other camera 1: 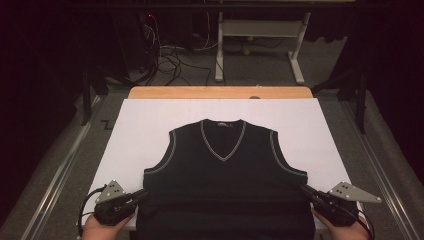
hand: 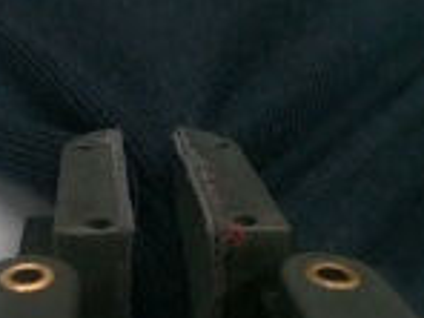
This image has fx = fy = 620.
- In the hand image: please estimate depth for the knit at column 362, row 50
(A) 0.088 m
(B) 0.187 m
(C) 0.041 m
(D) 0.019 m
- B
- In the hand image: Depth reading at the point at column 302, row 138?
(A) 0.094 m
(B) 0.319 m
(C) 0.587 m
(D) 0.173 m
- D
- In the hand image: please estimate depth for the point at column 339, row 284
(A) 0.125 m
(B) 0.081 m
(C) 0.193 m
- B
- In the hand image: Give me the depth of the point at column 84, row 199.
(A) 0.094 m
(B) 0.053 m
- A
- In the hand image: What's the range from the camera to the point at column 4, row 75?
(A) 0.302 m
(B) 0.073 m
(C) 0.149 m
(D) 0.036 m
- C
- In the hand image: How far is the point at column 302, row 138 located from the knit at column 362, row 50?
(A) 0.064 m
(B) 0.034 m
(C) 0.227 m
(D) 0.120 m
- B
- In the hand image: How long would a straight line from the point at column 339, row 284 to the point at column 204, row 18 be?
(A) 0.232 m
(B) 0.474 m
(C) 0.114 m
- C
